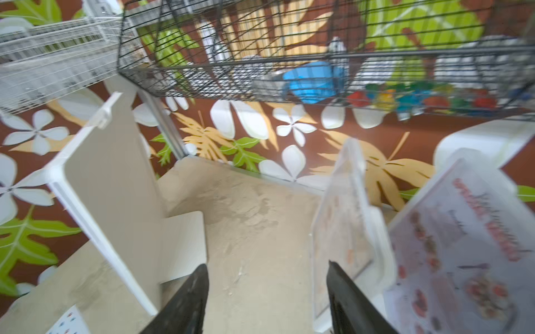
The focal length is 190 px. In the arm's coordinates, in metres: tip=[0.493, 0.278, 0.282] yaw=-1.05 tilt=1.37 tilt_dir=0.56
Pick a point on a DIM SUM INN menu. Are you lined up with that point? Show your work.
DIM SUM INN menu: at (463, 238)
Going straight down, the gripper lands: below the picture
Gap right in the picture ~ 0.177 m
Gap up in the picture ~ 0.062 m
Picture right, in the arm's axes = (cos(yaw), sin(yaw)) = (cos(-1.05), sin(-1.05)) = (0.498, -0.867)
Picture up, in the arm's axes = (-sin(yaw), cos(yaw)) = (0.867, 0.498)
Move = gap right * picture right + gap up * picture up = 0.177 * (0.498, -0.867) + 0.062 * (0.867, 0.498) = (0.142, -0.123) m
Target = tip + move = (0.493, 0.278) + (0.142, -0.123) = (0.635, 0.155) m
Distance to move = sqrt(0.142**2 + (-0.123)**2) = 0.188 m
Lined up (within 0.02 m)? 0.188 >= 0.02, so no
